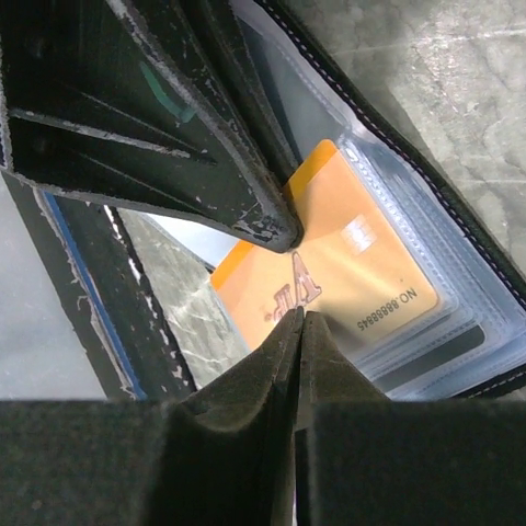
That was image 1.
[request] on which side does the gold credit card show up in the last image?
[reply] right
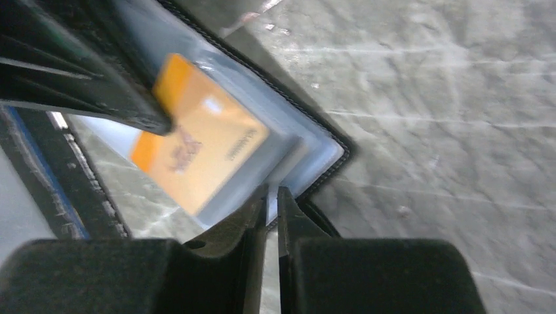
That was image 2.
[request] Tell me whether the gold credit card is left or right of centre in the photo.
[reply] left
